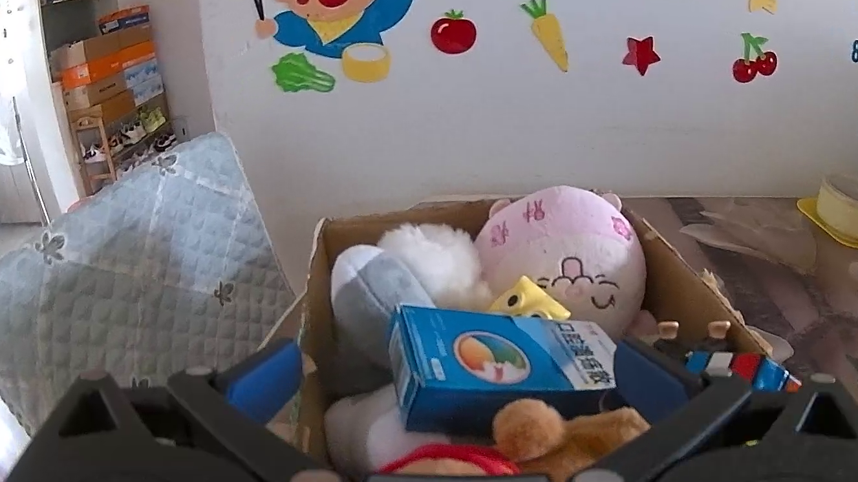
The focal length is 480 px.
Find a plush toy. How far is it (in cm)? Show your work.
Location: (571, 241)
Endpoints: (488, 219), (645, 279)
Size in the image = √((645 - 488)² + (279 - 219)²) = 168 px
Actual size ≈ 10.5 cm
Depth = focal length × actual size / size in the image = 480 × 10.5 / 168 = 30.0 cm
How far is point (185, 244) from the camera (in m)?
0.47
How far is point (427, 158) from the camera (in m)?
0.65
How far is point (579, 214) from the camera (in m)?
0.29
